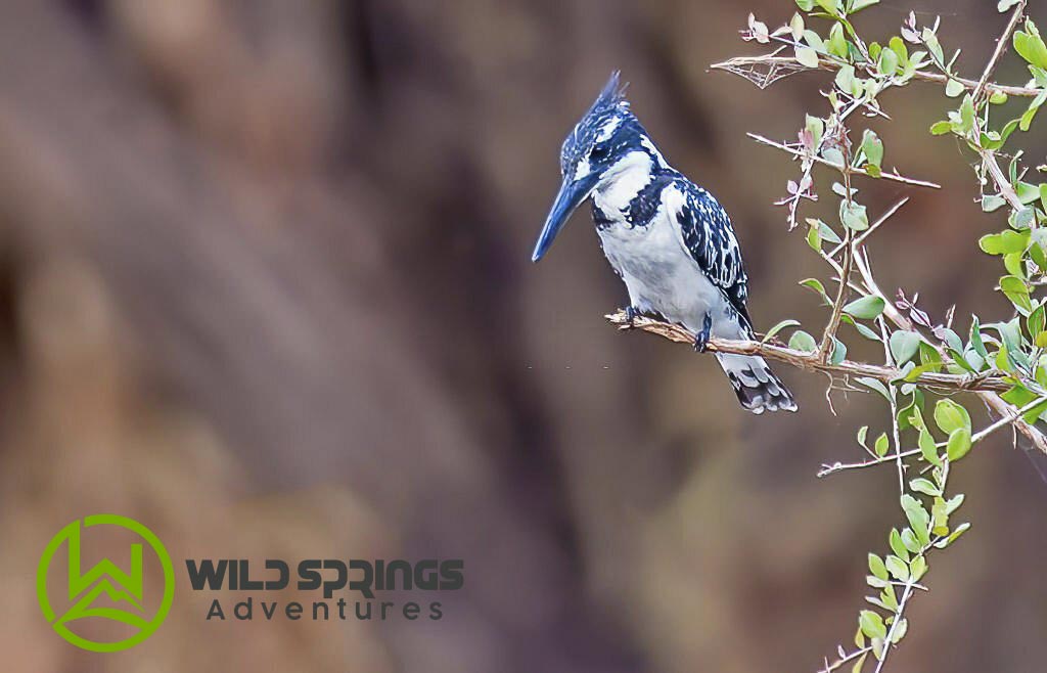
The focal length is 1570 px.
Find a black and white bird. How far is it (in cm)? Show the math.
Pixel: (661, 238)
Opposite edges: (579, 123), (780, 408)
Size in the image = sqrt((780 - 579)^2 + (408 - 123)^2) = 349 px
True size: about 20.0 cm
Distance = focal length * true size / size in the image = 1570 * 20.0 / 349 = 90.0 cm
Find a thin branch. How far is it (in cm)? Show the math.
Pixel: (813, 358)
Opposite edges: (608, 320), (1007, 390)
Size in the image = sqrt((1007 - 608)^2 + (390 - 320)^2) = 405 px
True size: about 18.4 cm
Distance = focal length * true size / size in the image = 1570 * 18.4 / 405 = 71.3 cm
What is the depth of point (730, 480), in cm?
118.4
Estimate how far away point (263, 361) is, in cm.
114.2
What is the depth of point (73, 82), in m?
1.122
